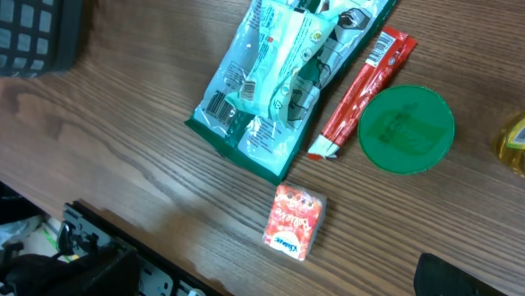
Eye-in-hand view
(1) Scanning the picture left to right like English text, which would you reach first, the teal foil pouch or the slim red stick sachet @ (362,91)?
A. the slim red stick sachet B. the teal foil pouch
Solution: B
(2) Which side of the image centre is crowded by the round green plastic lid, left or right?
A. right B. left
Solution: A
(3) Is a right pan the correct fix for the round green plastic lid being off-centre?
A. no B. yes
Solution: B
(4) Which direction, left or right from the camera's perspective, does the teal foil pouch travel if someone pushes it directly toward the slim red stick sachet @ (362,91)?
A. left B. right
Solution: B
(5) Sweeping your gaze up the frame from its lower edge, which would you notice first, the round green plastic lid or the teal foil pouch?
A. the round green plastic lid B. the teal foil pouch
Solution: A
